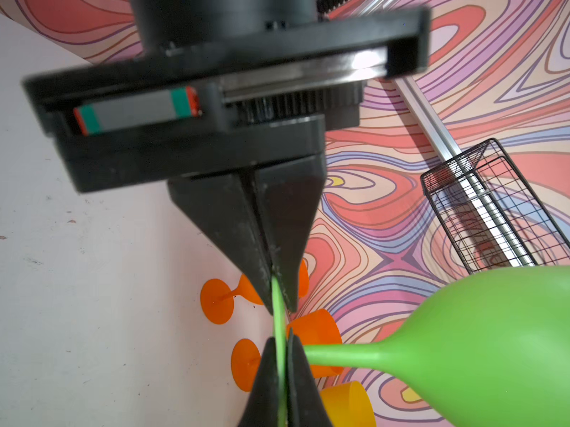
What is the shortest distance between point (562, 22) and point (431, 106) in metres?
0.221

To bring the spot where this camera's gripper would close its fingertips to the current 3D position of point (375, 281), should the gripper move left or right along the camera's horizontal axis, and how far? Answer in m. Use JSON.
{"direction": "right", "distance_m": 0.204}

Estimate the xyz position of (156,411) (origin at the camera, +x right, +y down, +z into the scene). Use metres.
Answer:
(-0.153, 0.222, 0.282)

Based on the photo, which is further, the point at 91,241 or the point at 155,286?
the point at 155,286

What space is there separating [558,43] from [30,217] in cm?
84.6

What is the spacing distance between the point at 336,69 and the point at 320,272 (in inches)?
22.58

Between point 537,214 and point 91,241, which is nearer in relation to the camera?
point 91,241

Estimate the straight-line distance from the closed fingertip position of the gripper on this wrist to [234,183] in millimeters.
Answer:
65

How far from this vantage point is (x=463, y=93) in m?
0.502

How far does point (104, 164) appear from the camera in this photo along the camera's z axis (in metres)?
0.061

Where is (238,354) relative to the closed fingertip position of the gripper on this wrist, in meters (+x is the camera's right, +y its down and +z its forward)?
(-0.078, 0.178, 0.318)

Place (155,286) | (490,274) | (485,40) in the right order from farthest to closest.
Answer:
(485,40) > (155,286) > (490,274)

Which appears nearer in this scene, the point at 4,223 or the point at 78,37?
the point at 4,223

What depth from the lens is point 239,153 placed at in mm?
62

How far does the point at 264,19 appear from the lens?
58 millimetres

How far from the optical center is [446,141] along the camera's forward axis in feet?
1.531

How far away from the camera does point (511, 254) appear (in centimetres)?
40.0

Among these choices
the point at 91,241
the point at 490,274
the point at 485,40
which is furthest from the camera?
the point at 485,40

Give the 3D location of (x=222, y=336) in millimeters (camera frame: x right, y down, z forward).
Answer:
(-106, 195, 404)

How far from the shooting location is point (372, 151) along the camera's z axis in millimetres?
577

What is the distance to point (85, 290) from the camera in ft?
0.904

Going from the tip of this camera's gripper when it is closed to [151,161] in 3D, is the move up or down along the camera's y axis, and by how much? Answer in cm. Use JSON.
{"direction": "up", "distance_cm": 6.3}

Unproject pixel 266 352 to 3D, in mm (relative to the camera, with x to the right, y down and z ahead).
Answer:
(-6, 45, 82)

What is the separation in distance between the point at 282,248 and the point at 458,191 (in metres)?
0.505

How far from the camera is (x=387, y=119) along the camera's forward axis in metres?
0.568

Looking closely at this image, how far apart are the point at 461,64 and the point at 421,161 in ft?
0.664
